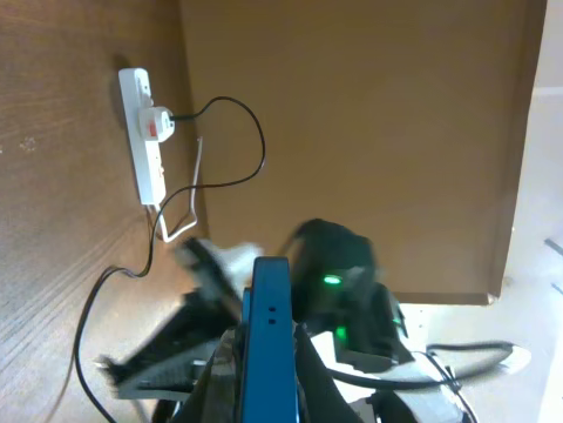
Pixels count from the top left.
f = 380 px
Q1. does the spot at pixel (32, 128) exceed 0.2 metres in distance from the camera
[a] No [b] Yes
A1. b

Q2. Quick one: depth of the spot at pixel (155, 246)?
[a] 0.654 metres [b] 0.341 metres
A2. a

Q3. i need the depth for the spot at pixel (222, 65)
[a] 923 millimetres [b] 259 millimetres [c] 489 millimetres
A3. a

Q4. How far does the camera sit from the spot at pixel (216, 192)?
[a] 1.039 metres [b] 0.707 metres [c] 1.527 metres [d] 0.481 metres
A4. a

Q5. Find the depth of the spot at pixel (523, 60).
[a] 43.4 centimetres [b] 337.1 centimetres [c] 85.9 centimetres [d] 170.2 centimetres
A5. c

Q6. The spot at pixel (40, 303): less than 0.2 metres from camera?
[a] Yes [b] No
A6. b

